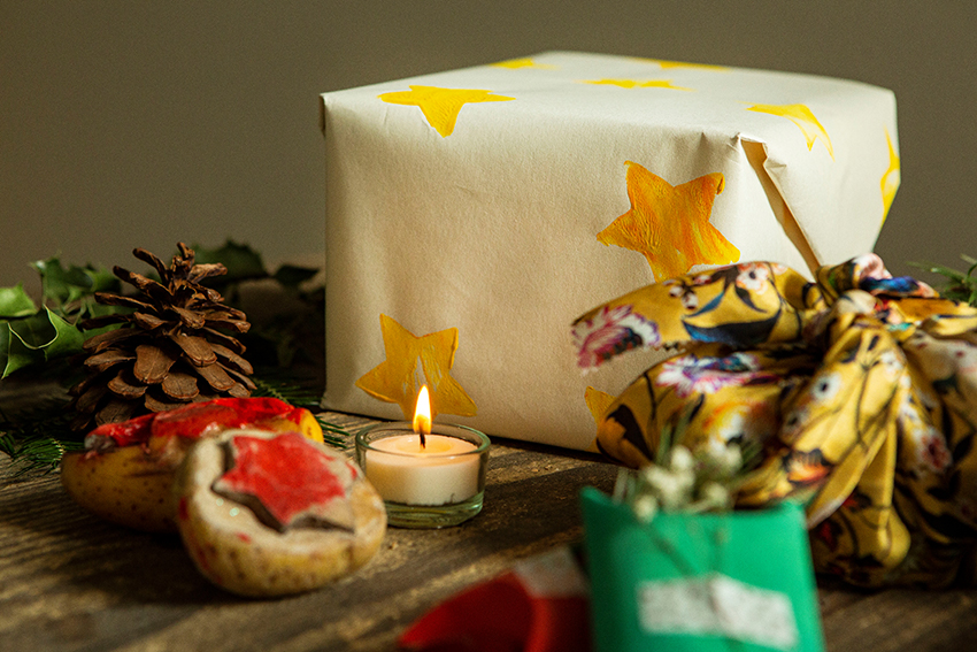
Which one is deeper in the image, the wrapped gift box located at (566, 217) or the carved star in potato located at (287, 482)?
1) the carved star in potato
2) the wrapped gift box
2
Which one is deeper in the image, the white flower sprig located at (684, 482) or the pine cone located at (162, 346)?
1) the pine cone
2) the white flower sprig
1
Could you estimate how far the potato located at (158, 453) is from the camera?
1) 0.28 m
2) 0.42 m
3) 0.13 m
4) 0.19 m
2
Looking at this picture, how long is the wrapped gift box located at (566, 217)?
1) 0.79 m
2) 0.40 m
3) 1.55 m
4) 0.20 m
4
Width across the pine cone located at (162, 346), please.
1) 0.02 m
2) 0.05 m
3) 0.03 m
2
